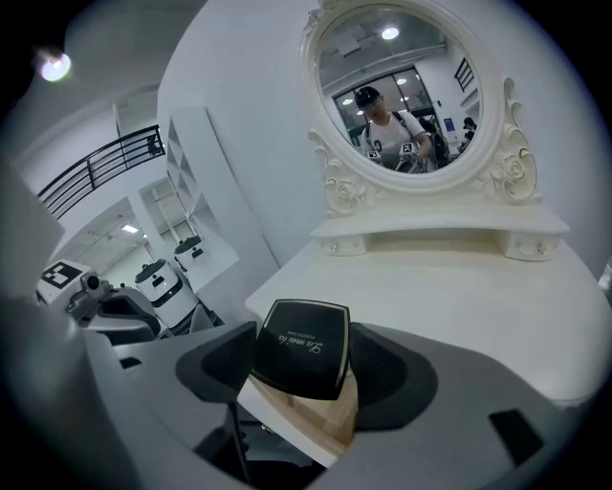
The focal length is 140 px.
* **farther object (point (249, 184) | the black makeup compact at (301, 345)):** point (249, 184)
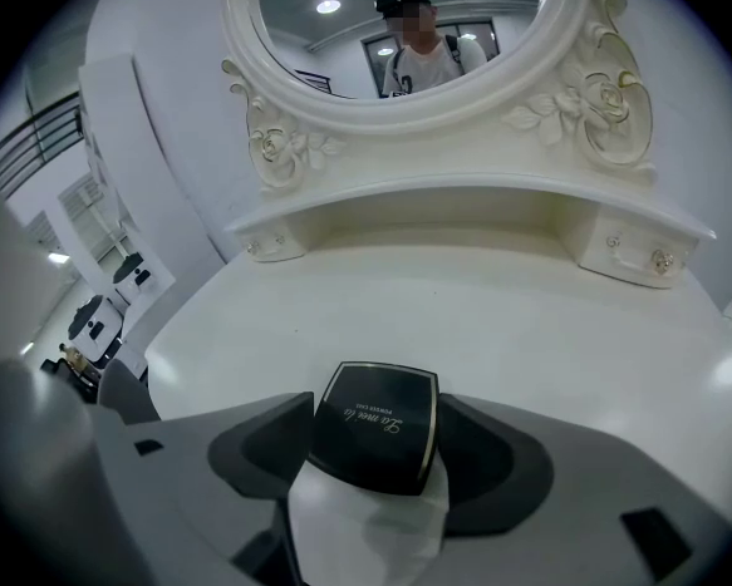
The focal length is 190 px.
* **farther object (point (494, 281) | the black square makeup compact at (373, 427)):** point (494, 281)
